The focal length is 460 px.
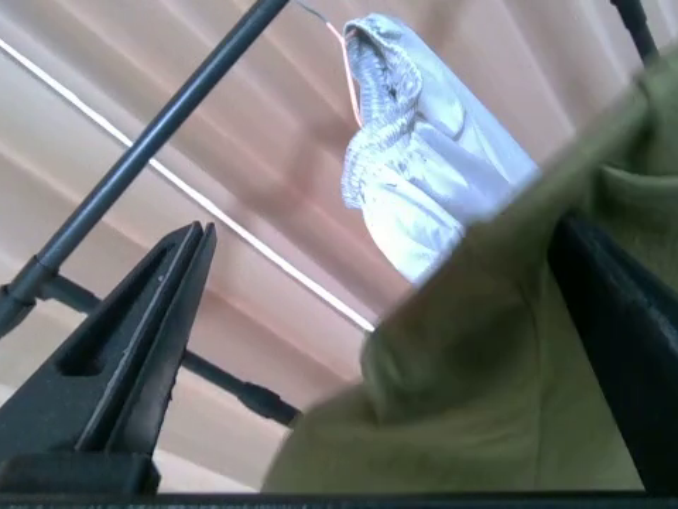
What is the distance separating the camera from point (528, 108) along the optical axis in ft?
2.744

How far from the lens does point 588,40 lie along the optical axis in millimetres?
831

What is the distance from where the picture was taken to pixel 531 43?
0.785 meters

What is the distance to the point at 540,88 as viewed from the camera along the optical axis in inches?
32.64

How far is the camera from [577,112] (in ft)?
2.907

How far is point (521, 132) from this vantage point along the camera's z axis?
850 mm

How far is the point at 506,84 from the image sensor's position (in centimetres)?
79.7

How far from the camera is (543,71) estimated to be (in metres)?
0.818
